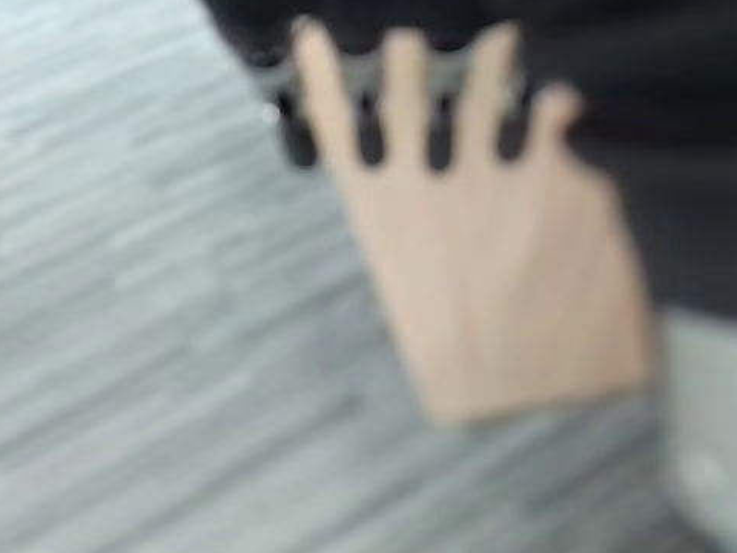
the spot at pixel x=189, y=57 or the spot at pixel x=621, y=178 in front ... The spot at pixel x=621, y=178.
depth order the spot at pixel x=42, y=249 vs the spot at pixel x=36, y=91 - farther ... The spot at pixel x=36, y=91.
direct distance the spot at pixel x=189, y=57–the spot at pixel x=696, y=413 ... 1.167 m.
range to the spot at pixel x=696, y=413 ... 0.107 m.
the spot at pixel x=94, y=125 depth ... 1.004 m.
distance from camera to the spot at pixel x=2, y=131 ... 1.063 m.
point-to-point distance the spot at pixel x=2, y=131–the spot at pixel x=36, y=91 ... 0.125 m.
